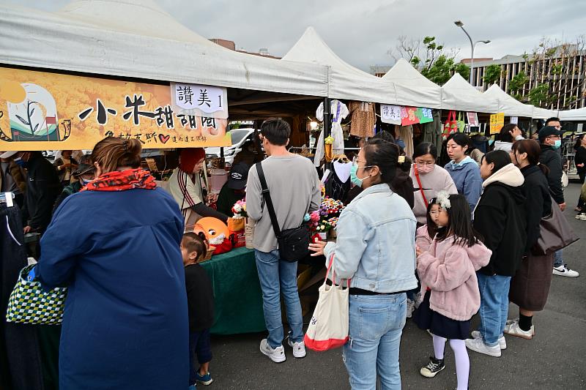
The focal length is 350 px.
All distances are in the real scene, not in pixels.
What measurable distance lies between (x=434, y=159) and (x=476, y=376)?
1910 mm

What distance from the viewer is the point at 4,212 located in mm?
1786

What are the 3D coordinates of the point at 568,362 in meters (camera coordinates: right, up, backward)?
(2.26, -1.38, -2.87)

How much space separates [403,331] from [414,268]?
1834mm

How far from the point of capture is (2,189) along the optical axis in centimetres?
496

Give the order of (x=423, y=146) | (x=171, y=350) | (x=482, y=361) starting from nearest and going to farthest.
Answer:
(x=171, y=350)
(x=482, y=361)
(x=423, y=146)

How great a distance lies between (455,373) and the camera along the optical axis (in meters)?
2.72

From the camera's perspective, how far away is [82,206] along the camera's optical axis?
141 centimetres

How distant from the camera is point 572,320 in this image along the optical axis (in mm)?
3566

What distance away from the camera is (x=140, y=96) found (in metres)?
2.62

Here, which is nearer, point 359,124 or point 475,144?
point 359,124

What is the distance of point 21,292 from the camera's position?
1642 millimetres

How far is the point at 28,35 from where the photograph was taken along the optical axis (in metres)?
2.09

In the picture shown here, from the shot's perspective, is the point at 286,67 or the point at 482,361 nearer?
the point at 482,361

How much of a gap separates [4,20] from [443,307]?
328 cm

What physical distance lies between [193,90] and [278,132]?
2.74ft

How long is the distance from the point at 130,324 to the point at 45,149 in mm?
1379

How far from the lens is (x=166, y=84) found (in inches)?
114

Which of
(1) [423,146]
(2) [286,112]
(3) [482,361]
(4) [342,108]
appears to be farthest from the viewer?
(2) [286,112]

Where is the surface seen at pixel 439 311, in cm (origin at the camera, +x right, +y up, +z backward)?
(104, -83, -249)

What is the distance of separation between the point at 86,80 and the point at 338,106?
2.82 meters

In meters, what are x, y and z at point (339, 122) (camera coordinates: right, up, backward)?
(0.58, 0.91, -4.38)

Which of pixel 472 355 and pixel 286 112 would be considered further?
pixel 286 112
